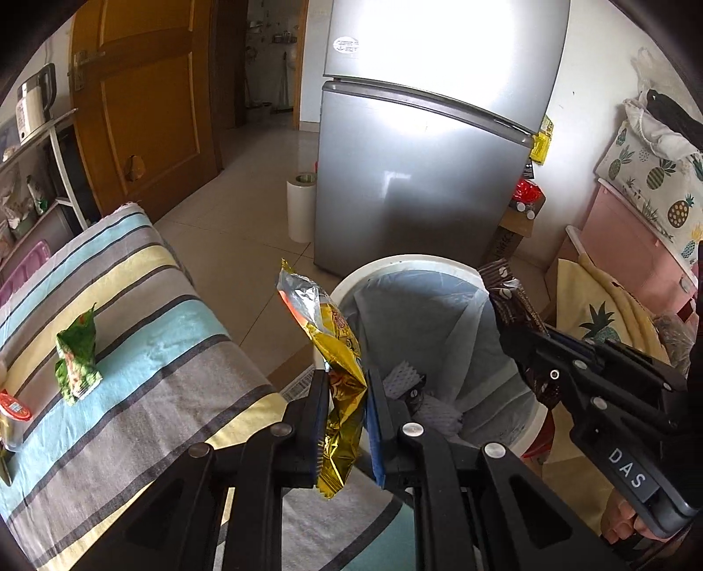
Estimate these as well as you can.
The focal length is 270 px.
- Say which is more distant from the camera: the crumpled gold snack wrapper near x=327, y=325 or the striped tablecloth near x=145, y=308.
- The striped tablecloth
- how far away is the silver fridge near x=418, y=176 from the camera in this shot
Roughly is fine.
- About 547 mm
- Of the white trash bin near x=398, y=262 and the paper roll near x=301, y=207, which lies nearer to the camera?
- The white trash bin
- What distance separates the spot at pixel x=300, y=240 from the camera? Roughly is fine.
- About 1012 mm
- Seen from the camera, which is farther off, the spot at pixel x=356, y=76 or the spot at pixel x=334, y=124?
- The spot at pixel x=334, y=124
- How far does the camera sit from the spot at pixel x=478, y=213? Roughly is fine.
- About 560 mm
- For this image, determine the depth of the spot at pixel x=172, y=174. Roughly is fine.
- About 1022 mm
